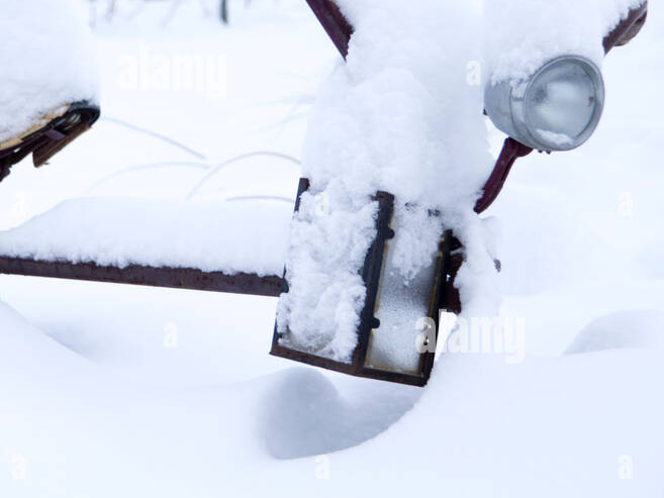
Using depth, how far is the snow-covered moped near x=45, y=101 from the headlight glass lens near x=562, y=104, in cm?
65

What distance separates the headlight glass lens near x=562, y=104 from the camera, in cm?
145

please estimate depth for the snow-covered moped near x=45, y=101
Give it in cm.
171

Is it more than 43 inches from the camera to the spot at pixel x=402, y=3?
yes

